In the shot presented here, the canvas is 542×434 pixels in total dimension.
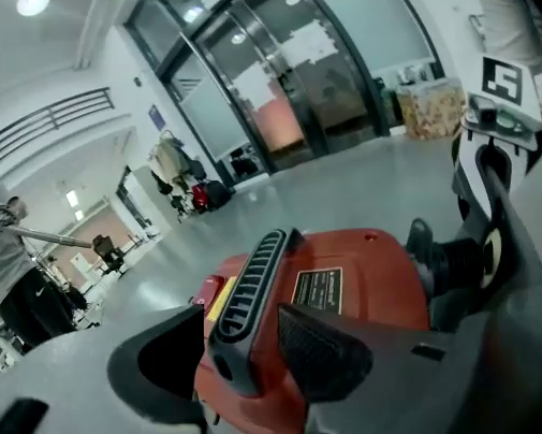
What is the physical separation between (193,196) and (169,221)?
1273 mm

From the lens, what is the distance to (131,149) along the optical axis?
9.644 feet

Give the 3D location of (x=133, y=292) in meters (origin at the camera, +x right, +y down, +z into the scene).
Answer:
(-1.472, 0.829, 1.260)

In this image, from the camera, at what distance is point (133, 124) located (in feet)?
7.962

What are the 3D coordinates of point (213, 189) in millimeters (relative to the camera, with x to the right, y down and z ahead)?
(-912, -448, 2445)

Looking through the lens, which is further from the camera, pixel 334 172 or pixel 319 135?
pixel 319 135

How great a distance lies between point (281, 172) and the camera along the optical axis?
251.7 cm

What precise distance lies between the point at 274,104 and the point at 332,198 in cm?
167.9

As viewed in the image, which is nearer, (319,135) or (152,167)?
(319,135)

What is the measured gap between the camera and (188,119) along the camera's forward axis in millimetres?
2497

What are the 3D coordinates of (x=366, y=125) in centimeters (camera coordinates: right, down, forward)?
(120.4, -112.5, 177.5)

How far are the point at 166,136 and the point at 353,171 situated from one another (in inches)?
108.02

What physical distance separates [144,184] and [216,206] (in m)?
2.049

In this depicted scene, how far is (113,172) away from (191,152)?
4.114 meters

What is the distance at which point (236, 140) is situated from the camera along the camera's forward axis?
98.91 inches

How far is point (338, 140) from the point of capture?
2.014 metres

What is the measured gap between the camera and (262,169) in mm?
2726

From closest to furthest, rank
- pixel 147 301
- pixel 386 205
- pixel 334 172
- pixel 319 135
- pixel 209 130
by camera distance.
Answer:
pixel 386 205
pixel 147 301
pixel 334 172
pixel 319 135
pixel 209 130

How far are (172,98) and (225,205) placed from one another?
2.290 meters

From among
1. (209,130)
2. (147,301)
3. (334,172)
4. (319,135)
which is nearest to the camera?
(147,301)

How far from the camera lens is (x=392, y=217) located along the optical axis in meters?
0.731

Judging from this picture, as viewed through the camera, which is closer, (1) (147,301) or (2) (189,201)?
(1) (147,301)

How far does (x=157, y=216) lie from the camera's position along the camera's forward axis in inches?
128.46
